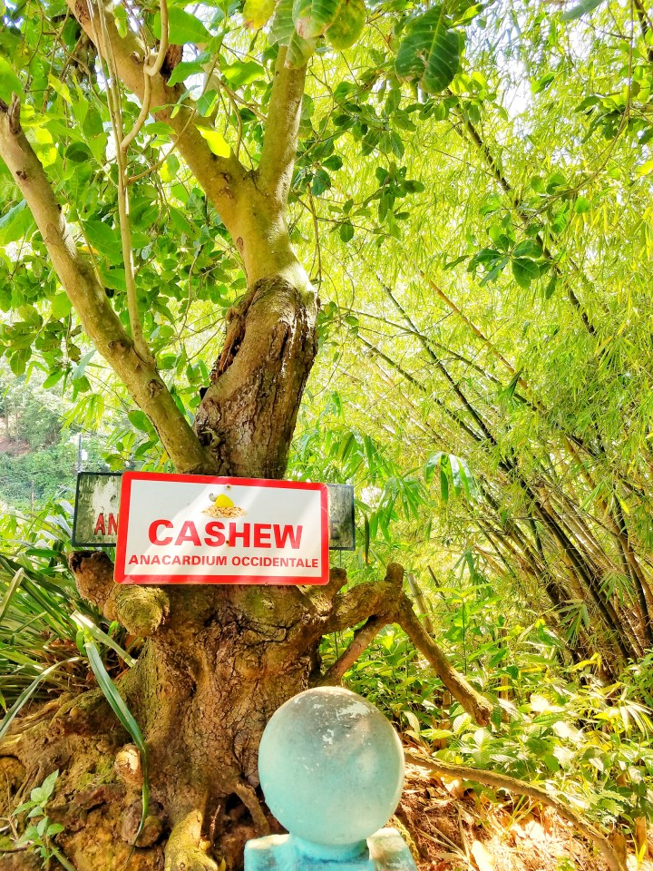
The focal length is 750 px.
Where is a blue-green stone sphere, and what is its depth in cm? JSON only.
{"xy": [331, 767], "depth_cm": 110.2}
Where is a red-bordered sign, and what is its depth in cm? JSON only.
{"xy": [220, 530], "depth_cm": 152.4}
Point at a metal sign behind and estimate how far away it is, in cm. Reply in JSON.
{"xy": [108, 510], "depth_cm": 153.3}
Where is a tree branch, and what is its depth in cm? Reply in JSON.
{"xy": [405, 617], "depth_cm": 181.1}
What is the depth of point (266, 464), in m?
1.763
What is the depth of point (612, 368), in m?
2.399
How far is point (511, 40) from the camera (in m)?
2.226
